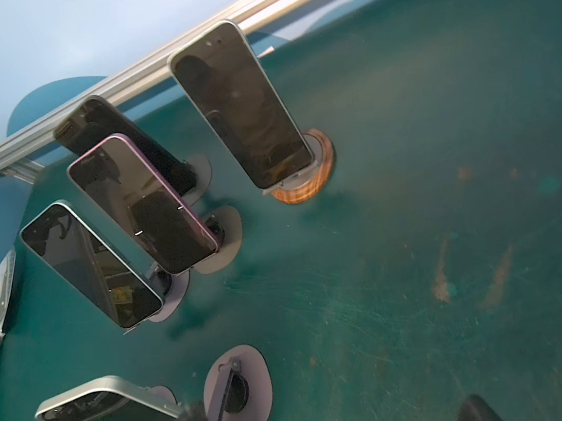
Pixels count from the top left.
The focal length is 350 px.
What would you say the width of the black phone at (216, 68) is (inches)?
=> 2.7 inches
